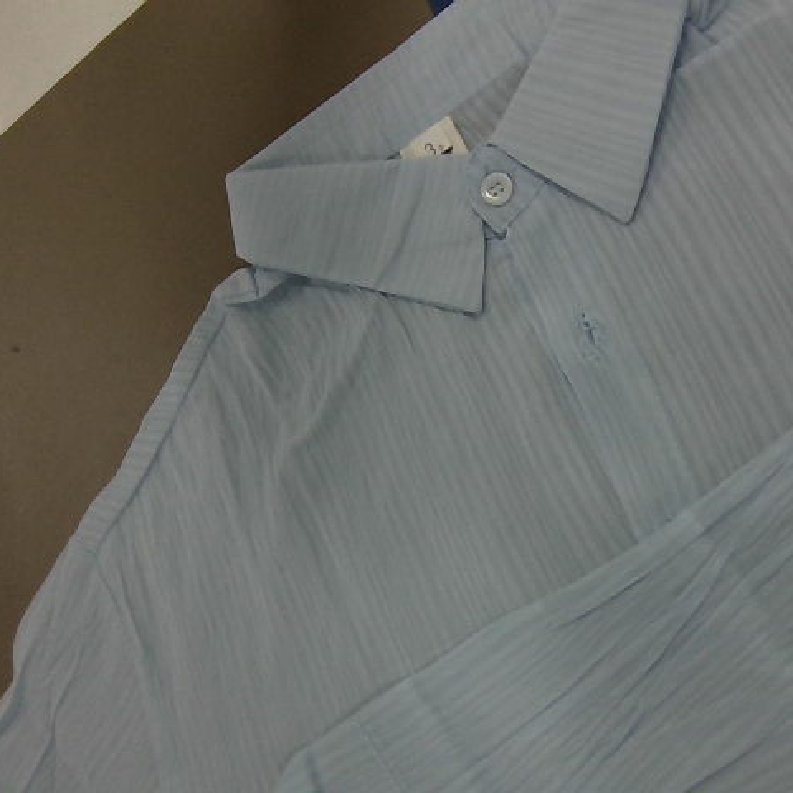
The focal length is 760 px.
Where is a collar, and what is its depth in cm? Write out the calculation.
Pixel: (324, 210)
Endpoints: (280, 270), (681, 29)
Size in pixels = sqrt((681 - 280)**2 + (270 - 29)**2) = 468 px
Physical size ~ 18.3 cm
Depth = focal length * physical size / size in pixels = 760 * 18.3 / 468 = 29.7 cm
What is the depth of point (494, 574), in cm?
27.9
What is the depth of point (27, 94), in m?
0.41
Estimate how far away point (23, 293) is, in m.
0.39
